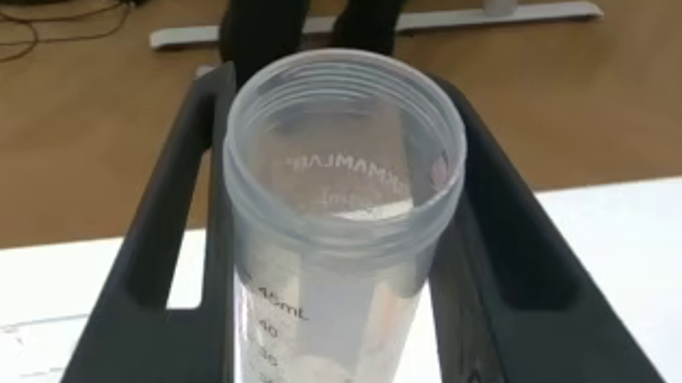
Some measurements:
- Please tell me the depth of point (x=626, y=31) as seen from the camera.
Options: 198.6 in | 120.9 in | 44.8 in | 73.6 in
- 73.6 in
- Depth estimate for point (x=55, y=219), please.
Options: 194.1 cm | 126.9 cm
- 126.9 cm
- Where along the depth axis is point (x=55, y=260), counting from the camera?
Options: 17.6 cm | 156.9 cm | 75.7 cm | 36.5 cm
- 36.5 cm
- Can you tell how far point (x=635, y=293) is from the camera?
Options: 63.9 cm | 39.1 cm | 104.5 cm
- 39.1 cm
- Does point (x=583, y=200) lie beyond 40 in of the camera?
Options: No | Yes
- No
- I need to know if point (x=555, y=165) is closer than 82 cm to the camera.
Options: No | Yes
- No
